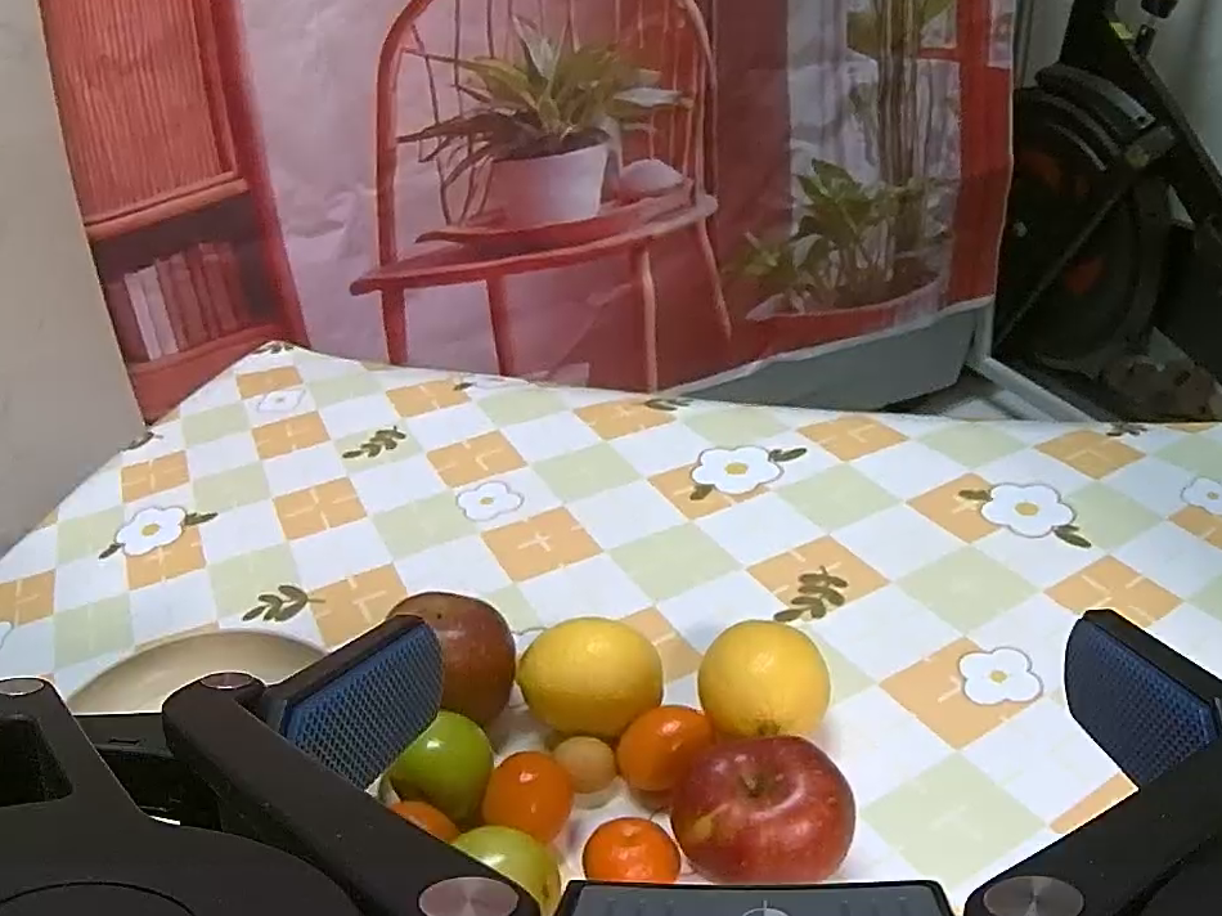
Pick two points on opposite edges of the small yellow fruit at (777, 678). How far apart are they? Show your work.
Actual size ≈ 5.5 cm
Opposite edges: (697, 678), (829, 678)
Apparent size = 829 − 697 = 132 px
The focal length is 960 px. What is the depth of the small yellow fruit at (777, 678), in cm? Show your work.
Distance = focal length × actual size / apparent size = 960 × 5.5 / 132 = 40.0 cm
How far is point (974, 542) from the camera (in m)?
0.533
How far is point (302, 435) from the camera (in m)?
0.654
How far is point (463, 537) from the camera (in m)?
0.551
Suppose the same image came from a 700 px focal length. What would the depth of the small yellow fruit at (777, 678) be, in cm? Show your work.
Distance = focal length × actual size / apparent size = 700 × 5.5 / 132 = 29.2 cm
